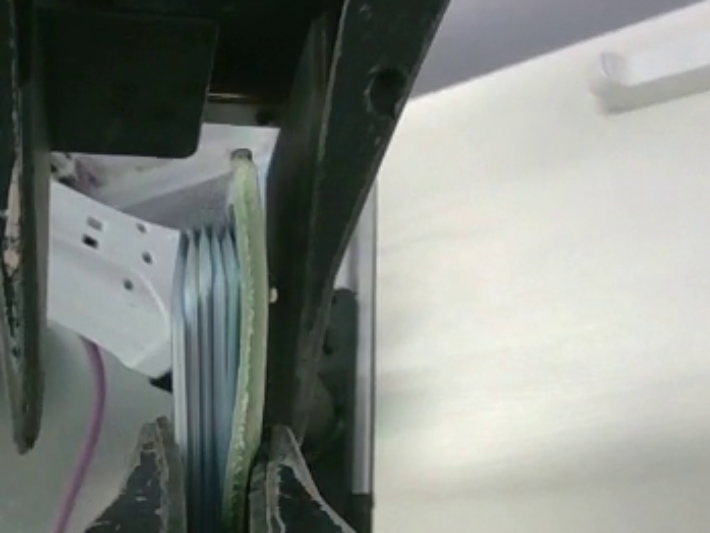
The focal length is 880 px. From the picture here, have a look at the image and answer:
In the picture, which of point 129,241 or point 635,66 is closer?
point 129,241

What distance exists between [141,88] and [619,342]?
0.37m

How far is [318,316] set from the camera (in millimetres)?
178

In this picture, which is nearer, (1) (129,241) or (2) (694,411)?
(1) (129,241)

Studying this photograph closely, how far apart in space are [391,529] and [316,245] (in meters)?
0.35

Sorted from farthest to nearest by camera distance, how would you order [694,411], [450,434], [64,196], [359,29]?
[450,434], [694,411], [64,196], [359,29]

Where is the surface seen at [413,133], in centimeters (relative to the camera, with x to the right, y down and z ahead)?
(4.1, -9.7, 67.0)

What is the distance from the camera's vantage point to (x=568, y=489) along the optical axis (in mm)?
465

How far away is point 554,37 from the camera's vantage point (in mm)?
699

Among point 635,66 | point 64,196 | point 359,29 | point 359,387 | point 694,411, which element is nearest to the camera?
point 359,29

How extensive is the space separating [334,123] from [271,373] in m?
0.05

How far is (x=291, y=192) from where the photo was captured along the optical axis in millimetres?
181

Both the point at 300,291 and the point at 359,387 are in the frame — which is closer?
the point at 300,291

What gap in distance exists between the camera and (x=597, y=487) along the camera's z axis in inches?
18.09

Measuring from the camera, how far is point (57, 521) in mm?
588

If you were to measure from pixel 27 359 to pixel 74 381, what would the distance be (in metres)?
0.53

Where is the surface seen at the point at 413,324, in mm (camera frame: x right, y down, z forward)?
(36, 38, 567)

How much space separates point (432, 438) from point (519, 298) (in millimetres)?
102

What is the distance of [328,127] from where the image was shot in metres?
0.17

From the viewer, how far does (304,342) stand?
0.585 ft

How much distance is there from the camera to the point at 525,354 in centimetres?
52.3

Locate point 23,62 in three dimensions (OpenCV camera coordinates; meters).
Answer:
(-0.061, -0.038, 0.158)

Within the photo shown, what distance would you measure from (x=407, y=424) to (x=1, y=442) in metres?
0.34
